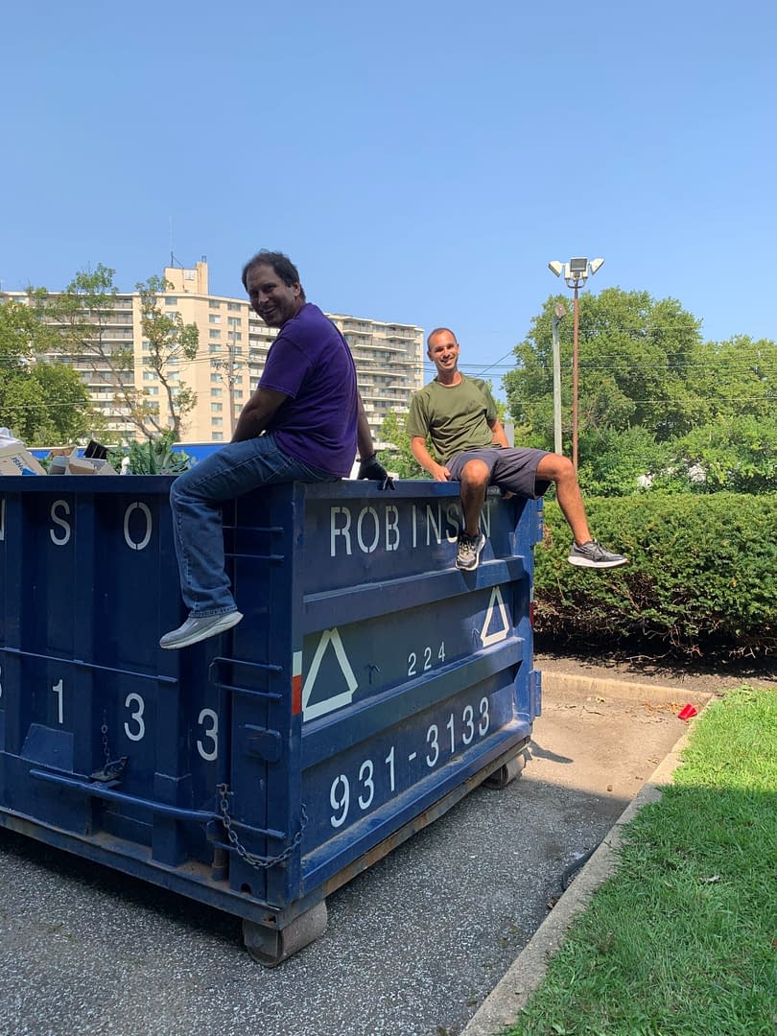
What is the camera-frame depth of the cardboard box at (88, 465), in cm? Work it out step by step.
Edges: (65, 470), (116, 471)
Physical span across the view ≈ 21.1 cm
Span in the image = √((116 − 65)² + (471 − 470)²) = 51 px
Focal length ≈ 790 px
Distance from the camera = focal length × physical span ÷ span in the image = 790 × 21.1 ÷ 51 = 326.8 cm
